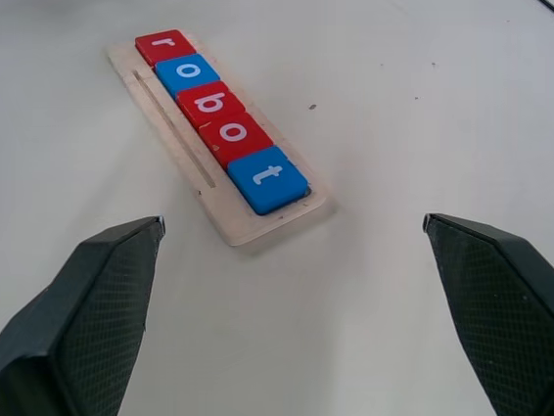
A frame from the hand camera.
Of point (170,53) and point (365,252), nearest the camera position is point (365,252).
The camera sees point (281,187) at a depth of 193 millimeters.
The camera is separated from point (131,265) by 82 millimeters.
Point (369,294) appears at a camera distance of 177 millimeters.
